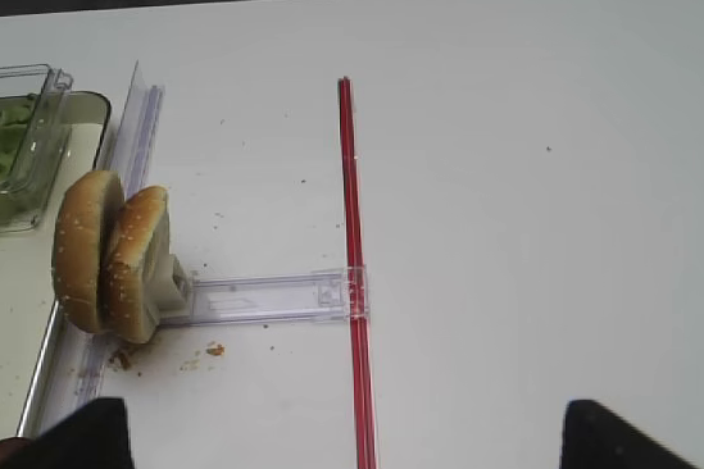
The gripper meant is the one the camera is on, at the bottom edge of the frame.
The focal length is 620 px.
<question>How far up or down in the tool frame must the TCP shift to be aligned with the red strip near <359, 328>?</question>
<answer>Down by 0.102 metres.</answer>
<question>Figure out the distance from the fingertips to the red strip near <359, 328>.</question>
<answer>0.273 metres.</answer>
